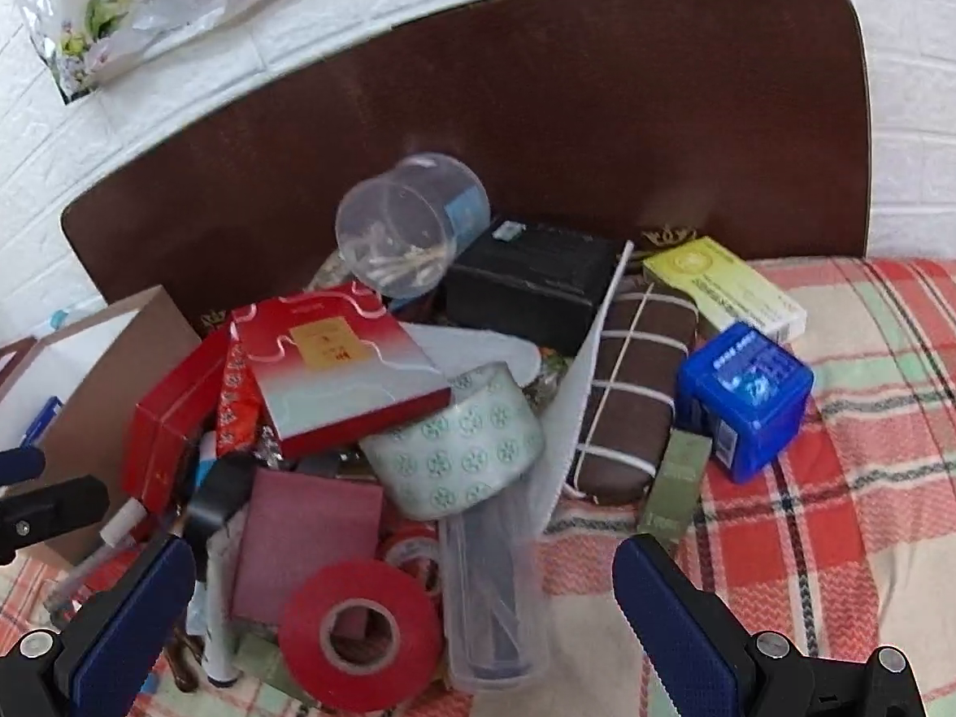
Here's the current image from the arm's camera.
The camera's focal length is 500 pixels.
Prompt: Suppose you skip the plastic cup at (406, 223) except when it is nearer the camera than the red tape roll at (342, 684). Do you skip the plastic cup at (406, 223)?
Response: yes

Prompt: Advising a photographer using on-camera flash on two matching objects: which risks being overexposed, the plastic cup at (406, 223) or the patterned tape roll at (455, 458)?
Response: the patterned tape roll

